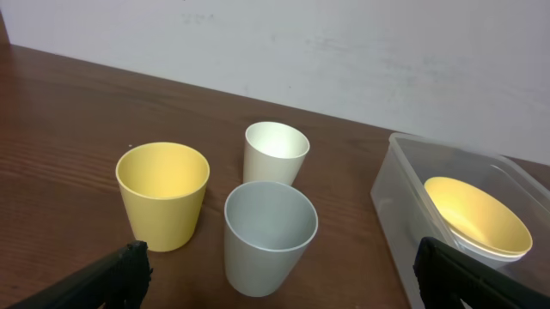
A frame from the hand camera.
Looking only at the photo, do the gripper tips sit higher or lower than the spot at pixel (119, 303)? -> The gripper tips are higher in the photo.
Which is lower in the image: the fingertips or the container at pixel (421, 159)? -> In the image, the fingertips appear lower than the container at pixel (421, 159).
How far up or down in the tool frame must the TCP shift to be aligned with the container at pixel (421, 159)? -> The gripper should go 99 mm down.
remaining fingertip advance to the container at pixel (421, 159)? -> Estimated 267 mm.
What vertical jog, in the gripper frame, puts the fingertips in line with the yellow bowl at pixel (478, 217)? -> It's 157 mm down in the gripper's frame.
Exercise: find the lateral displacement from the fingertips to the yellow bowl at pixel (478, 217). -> I'd say 259 mm to the right.
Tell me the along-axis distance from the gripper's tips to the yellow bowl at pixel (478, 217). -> That'd be 214 mm.
